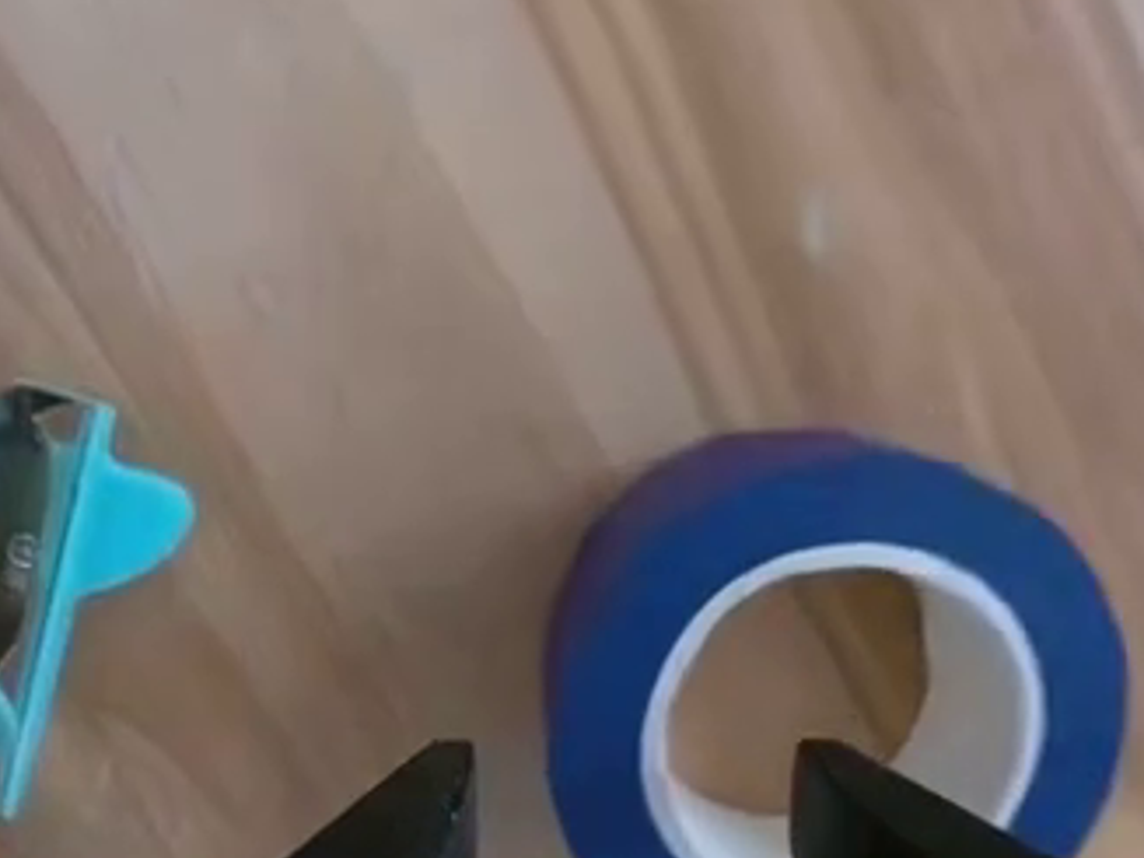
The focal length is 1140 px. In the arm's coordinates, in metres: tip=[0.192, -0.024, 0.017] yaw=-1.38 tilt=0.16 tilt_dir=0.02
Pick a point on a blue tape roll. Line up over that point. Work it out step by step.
Blue tape roll: at (767, 506)
Spot straight below the gripper: (647, 751)
Gap right in the image ~ 0.011 m
Gap up in the image ~ 0.026 m
Image right, in the arm's axes = (cos(yaw), sin(yaw)) = (cos(-1.38), sin(-1.38)) = (0.190, -0.982)
Image up, in the arm's axes = (-sin(yaw), cos(yaw)) = (0.982, 0.190)
Move = gap right * image right + gap up * image up = 0.011 * (0.190, -0.982) + 0.026 * (0.982, 0.190) = (0.028, -0.006) m
Target = tip + move = (0.192, -0.024) + (0.028, -0.006) = (0.220, -0.030) m
Distance to move = sqrt(0.028**2 + (-0.006)**2) = 0.029 m
Lined up before moving (within 0.02 m)? 0.029 >= 0.02, so no
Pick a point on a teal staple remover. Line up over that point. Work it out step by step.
Teal staple remover: at (36, 516)
Spot straight below the gripper: (647, 751)
Gap right in the image ~ -0.068 m
Gap up in the image ~ 0.022 m
Image right, in the arm's axes = (cos(yaw), sin(yaw)) = (cos(-1.38), sin(-1.38)) = (0.190, -0.982)
Image up, in the arm's axes = (-sin(yaw), cos(yaw)) = (0.982, 0.190)
Move = gap right * image right + gap up * image up = -0.068 * (0.190, -0.982) + 0.022 * (0.982, 0.190) = (0.009, 0.071) m
Target = tip + move = (0.192, -0.024) + (0.009, 0.071) = (0.201, 0.047) m
Distance to move = sqrt(0.009**2 + 0.071**2) = 0.072 m
Lined up before moving (within 0.02 m)? 0.072 >= 0.02, so no
